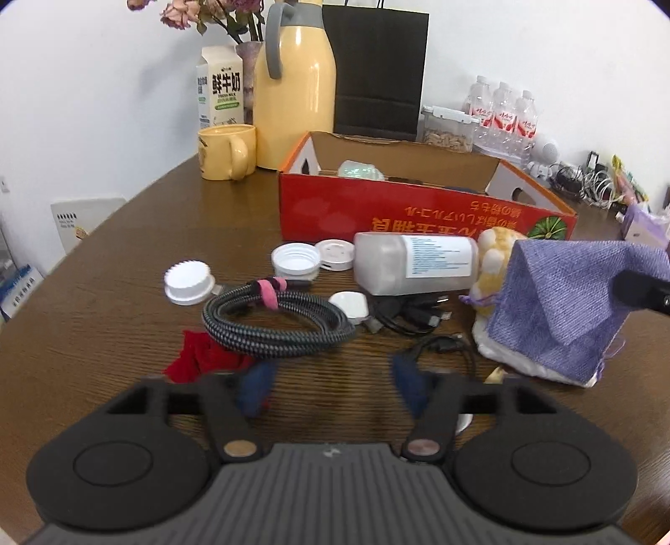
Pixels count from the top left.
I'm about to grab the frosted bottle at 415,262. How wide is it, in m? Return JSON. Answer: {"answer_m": 0.041}
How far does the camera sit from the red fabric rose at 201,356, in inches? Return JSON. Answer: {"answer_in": 7.0}
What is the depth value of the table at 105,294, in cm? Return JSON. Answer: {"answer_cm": 22.7}
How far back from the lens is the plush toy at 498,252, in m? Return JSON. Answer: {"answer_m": 0.206}
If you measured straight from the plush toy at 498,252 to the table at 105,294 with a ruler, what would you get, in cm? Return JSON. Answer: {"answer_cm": 32.9}
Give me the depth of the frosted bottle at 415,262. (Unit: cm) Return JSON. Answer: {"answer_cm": 20.4}
